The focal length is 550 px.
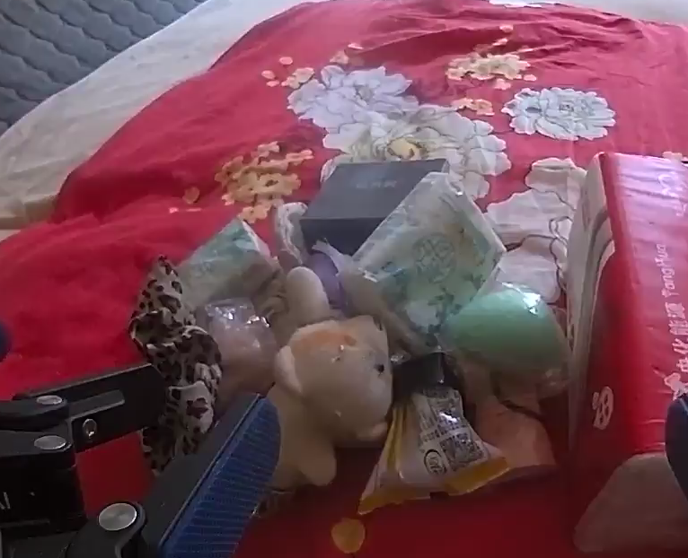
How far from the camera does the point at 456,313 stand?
0.821ft

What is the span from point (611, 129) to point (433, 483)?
351 millimetres

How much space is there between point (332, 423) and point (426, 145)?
28.7 cm

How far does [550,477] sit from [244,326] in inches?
6.42

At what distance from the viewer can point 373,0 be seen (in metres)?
0.72

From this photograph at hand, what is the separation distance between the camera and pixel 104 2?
0.77m

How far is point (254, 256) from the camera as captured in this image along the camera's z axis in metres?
0.32

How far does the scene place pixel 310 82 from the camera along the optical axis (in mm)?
580

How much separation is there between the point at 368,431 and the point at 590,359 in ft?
0.32

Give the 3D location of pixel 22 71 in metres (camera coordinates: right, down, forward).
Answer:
(-0.472, -0.273, 0.651)

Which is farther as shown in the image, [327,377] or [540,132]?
[540,132]

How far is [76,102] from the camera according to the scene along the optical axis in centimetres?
65.8

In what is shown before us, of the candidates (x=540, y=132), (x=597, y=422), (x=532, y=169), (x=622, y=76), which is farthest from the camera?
(x=622, y=76)

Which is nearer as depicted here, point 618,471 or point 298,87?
point 618,471

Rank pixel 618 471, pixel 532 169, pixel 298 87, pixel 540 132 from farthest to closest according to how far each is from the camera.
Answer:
1. pixel 298 87
2. pixel 540 132
3. pixel 532 169
4. pixel 618 471

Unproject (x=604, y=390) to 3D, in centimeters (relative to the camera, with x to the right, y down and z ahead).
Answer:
(9.1, 4.1, 17.9)

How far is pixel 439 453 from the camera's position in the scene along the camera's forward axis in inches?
8.75

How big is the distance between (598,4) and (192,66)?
1.908 feet

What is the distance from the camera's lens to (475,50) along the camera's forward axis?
1.890ft

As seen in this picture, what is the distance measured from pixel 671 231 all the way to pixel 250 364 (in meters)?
0.21

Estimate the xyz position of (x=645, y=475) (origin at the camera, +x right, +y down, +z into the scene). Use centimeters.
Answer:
(9.1, 6.4, 14.8)

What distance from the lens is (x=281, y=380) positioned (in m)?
0.22

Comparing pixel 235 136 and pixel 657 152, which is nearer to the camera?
pixel 657 152
